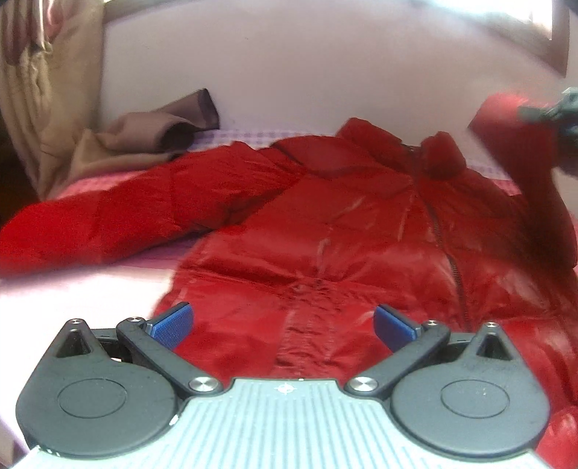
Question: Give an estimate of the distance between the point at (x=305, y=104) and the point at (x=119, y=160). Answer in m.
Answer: 0.388 meters

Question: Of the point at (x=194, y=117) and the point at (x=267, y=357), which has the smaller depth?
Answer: the point at (x=267, y=357)

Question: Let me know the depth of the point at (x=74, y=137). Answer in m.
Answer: 0.493 meters

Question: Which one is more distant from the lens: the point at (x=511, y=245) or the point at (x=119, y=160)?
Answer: the point at (x=119, y=160)

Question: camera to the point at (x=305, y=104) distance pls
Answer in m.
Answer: 0.525 meters

